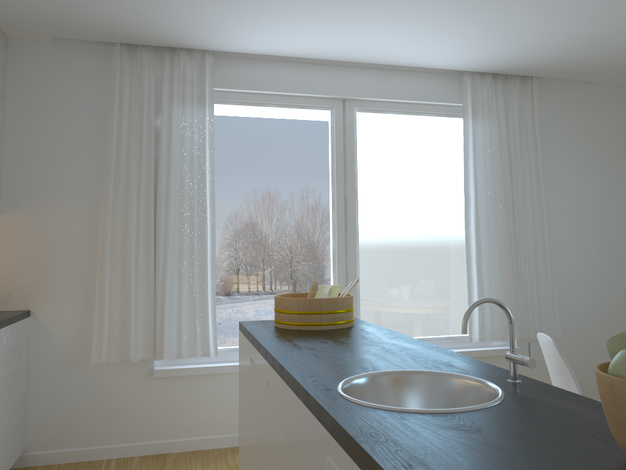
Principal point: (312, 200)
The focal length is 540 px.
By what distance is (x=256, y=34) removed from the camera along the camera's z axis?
11.5 feet

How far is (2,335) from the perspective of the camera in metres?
2.87

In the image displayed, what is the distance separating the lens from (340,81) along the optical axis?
4092mm

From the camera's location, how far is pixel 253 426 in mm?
2193

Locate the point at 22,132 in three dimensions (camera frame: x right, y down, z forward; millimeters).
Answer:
(-1882, -443, 3511)

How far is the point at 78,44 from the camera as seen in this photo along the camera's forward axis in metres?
3.65

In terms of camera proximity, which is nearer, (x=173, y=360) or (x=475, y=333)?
(x=173, y=360)

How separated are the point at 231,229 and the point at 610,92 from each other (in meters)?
3.47

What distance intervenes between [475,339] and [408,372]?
109 inches

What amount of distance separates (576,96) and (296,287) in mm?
2884

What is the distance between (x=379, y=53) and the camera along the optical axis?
3.87 metres

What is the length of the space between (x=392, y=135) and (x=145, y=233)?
2.00 meters

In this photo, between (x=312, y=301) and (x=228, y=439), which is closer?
(x=312, y=301)

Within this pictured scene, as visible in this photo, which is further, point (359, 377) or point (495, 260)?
point (495, 260)

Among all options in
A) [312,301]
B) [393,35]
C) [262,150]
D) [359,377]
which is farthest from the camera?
[262,150]

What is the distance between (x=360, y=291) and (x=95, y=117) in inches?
88.5

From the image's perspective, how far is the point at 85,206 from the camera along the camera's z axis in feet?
11.7

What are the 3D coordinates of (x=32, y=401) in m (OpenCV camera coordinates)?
(-1.75, 1.25, 3.37)

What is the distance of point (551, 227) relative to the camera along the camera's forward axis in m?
4.42

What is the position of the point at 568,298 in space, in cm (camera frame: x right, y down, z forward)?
(208, 79, 440)

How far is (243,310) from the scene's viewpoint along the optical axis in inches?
151

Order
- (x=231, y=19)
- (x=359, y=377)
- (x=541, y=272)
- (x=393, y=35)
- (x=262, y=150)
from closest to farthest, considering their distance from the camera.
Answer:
1. (x=359, y=377)
2. (x=231, y=19)
3. (x=393, y=35)
4. (x=262, y=150)
5. (x=541, y=272)

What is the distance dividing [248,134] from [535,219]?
2363mm
